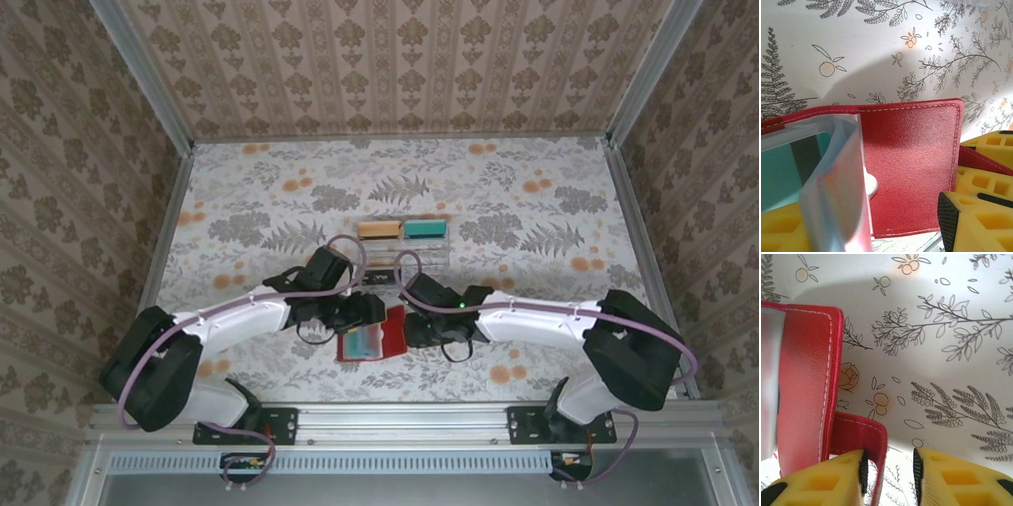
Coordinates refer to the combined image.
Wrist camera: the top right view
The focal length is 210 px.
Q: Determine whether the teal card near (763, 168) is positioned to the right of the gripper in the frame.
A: nope
